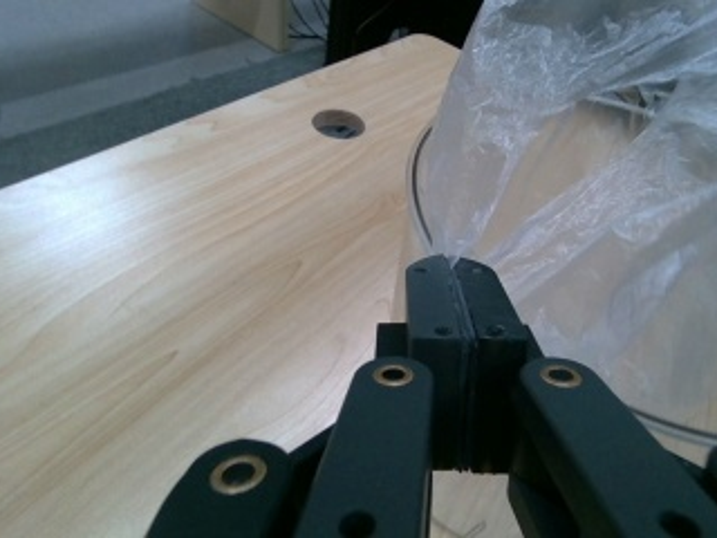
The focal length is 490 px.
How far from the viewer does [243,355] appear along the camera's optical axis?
11.19 inches

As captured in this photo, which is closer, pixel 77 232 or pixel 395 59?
pixel 77 232

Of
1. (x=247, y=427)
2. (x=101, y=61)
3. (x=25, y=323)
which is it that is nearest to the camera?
(x=247, y=427)

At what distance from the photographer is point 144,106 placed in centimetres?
156.3

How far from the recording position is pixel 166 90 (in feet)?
5.363

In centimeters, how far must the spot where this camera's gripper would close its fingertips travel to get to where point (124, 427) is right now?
20.6

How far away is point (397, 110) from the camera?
486 millimetres

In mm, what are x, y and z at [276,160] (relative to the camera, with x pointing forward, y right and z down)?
(411, -66, -90)

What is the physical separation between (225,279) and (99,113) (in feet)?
4.753

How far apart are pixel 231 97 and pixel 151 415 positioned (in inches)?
61.76

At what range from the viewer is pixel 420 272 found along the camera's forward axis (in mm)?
115

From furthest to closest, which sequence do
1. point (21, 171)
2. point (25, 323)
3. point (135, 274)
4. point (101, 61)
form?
point (101, 61)
point (21, 171)
point (135, 274)
point (25, 323)

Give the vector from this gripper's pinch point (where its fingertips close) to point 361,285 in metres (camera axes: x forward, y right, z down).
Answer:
(0.216, -0.017, 0.004)

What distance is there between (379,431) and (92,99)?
5.841 ft

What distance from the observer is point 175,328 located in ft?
0.960

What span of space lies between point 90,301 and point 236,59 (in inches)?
68.62

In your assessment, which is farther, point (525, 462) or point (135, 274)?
point (135, 274)

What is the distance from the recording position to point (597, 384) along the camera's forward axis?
6.6 cm

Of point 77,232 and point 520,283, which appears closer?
point 520,283

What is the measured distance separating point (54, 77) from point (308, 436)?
177.2 centimetres

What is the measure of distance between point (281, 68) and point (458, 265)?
1885mm

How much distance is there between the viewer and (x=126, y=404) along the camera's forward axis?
0.851ft

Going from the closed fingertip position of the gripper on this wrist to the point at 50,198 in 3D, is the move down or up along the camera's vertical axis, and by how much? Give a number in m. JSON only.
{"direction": "up", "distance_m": 0.056}

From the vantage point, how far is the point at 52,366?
0.270 metres

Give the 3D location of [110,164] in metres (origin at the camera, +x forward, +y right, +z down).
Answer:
(0.382, -0.184, -0.078)

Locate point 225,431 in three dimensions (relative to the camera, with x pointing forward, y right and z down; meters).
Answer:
(0.254, -0.067, 0.083)

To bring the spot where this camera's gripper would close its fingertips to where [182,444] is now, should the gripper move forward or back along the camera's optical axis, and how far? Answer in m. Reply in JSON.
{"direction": "forward", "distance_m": 0.136}
